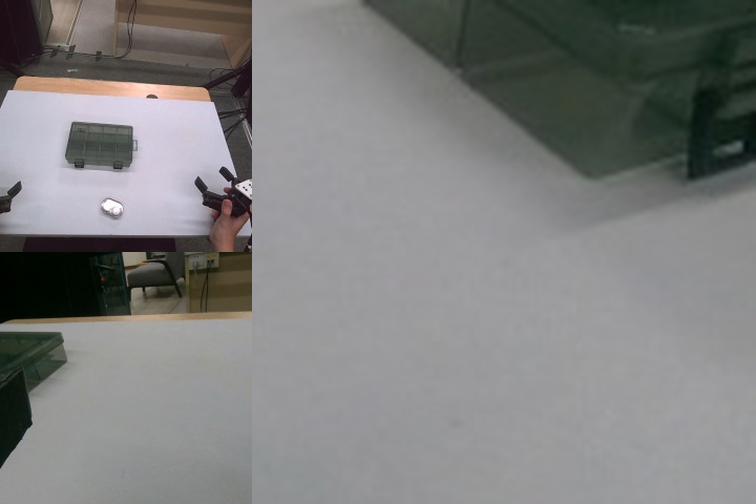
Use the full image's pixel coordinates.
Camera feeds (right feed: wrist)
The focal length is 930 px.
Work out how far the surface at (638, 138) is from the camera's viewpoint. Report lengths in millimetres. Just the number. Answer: 262
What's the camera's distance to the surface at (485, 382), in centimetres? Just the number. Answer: 19.9
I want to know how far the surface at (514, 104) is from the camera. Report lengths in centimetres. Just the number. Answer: 27.9
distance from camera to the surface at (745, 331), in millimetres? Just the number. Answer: 228
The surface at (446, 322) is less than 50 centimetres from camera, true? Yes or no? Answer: yes
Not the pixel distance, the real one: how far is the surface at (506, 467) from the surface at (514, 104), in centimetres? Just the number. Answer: 12.6
